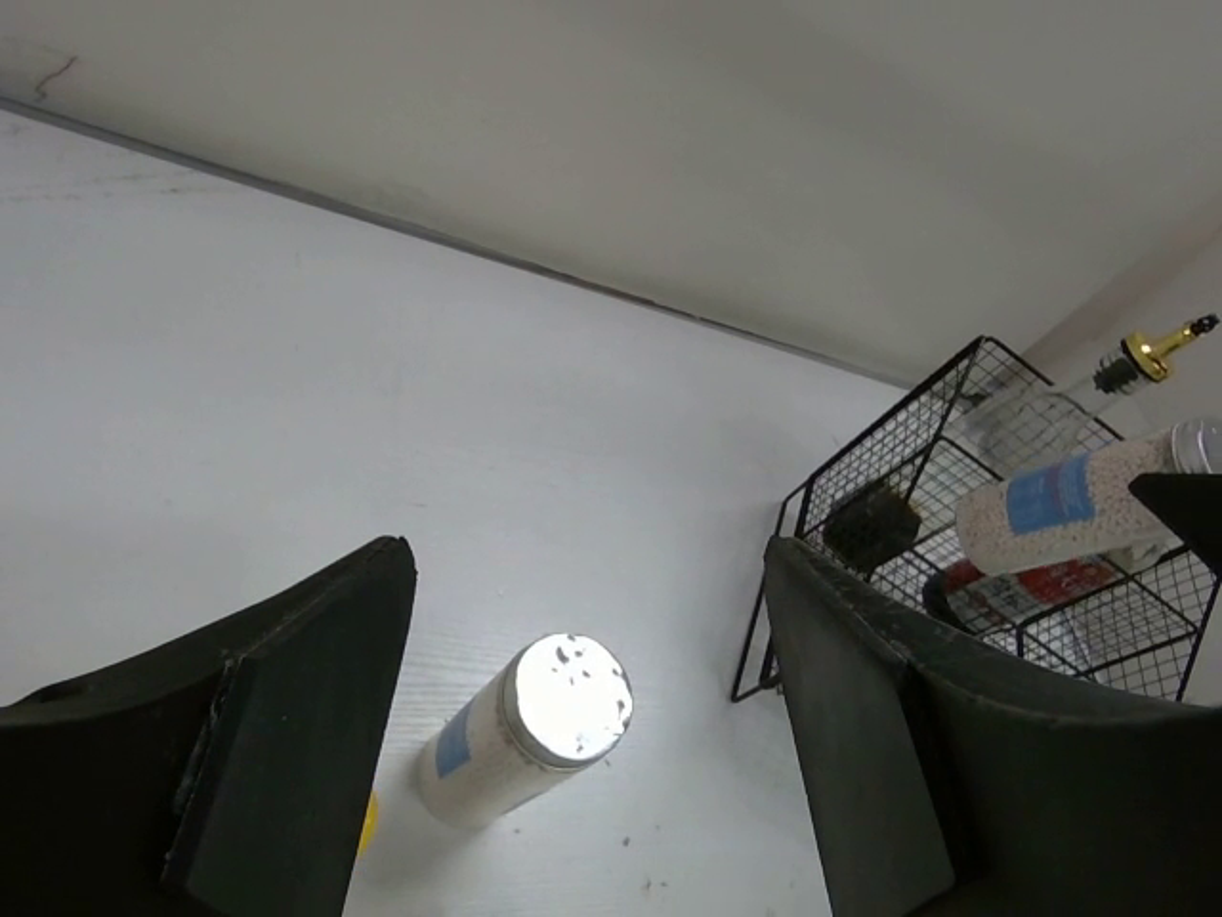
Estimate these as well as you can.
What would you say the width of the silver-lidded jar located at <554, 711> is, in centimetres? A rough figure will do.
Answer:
5 cm
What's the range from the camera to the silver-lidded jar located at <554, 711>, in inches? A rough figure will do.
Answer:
12 in
